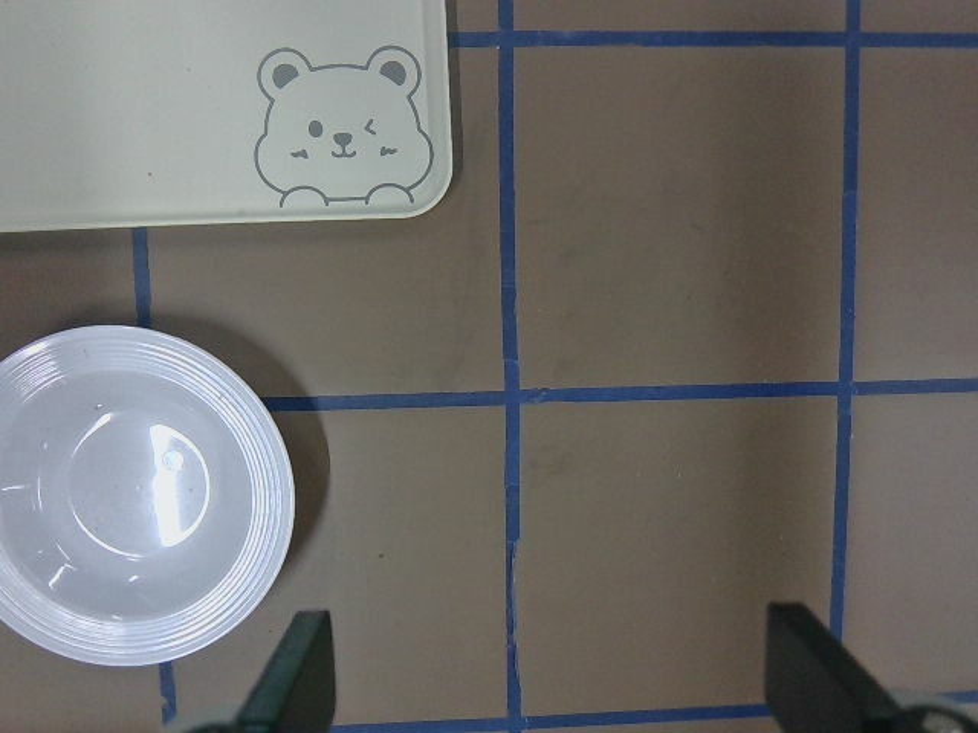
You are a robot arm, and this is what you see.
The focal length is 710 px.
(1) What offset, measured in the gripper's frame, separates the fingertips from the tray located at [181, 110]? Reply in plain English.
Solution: 213 mm to the left, 188 mm up and 318 mm forward, relative to the hand.
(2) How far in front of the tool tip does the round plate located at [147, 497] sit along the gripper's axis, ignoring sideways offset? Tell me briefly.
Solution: 315 mm forward.
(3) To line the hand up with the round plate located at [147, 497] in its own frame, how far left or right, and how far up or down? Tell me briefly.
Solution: Go 247 mm to the left and 66 mm down.
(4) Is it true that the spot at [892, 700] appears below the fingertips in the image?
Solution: Yes.
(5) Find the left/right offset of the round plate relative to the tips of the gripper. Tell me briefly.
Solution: Estimate: 247 mm to the left.
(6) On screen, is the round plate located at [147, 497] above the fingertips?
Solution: Yes.
